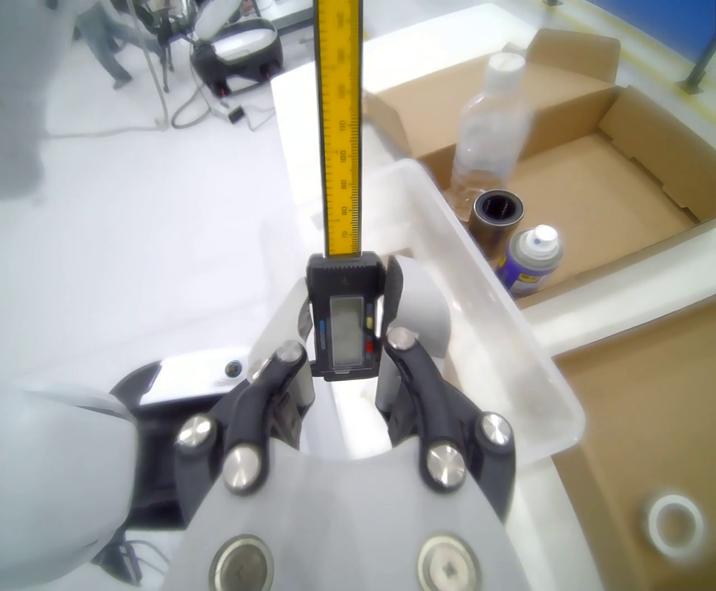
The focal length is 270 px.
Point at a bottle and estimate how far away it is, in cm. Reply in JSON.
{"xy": [495, 120], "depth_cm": 23.7}
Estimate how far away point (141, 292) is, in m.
1.47
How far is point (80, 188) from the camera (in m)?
2.13
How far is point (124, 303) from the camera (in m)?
1.46
